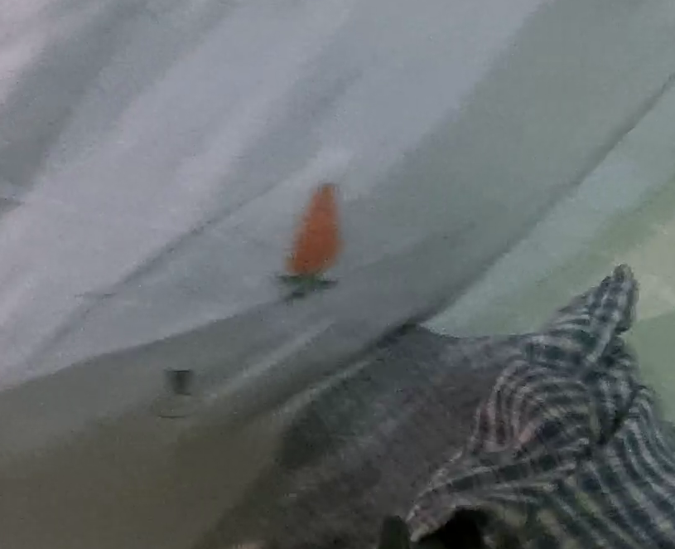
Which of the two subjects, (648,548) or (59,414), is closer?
(648,548)

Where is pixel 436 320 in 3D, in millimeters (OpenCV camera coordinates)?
(70, 32, 432)

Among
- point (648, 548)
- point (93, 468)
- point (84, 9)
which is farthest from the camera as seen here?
point (93, 468)

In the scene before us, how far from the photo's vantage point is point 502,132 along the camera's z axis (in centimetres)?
36.1

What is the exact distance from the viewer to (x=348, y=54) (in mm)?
319

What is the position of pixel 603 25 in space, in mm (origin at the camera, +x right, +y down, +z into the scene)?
(158, -162, 337)

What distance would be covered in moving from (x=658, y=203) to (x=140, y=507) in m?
0.455

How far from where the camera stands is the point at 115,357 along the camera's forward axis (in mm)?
370

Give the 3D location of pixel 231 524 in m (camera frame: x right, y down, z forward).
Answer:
(-0.094, 0.207, 0.484)

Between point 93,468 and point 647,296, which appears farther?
point 93,468

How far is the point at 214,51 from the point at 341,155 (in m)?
0.093

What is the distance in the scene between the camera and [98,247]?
0.335 metres

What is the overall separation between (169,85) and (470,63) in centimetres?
16.6

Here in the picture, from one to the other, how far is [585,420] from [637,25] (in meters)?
0.260

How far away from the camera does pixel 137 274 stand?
347 millimetres

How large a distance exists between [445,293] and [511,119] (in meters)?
0.133

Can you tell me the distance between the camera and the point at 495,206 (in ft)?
1.291

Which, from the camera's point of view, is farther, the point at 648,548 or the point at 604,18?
the point at 604,18

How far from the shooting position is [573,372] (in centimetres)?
26.8

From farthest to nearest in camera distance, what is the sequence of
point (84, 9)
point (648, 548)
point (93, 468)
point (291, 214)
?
point (93, 468)
point (291, 214)
point (84, 9)
point (648, 548)

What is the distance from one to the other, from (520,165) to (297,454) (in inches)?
9.81

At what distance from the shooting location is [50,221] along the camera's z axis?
324 millimetres

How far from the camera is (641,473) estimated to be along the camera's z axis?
0.716 ft
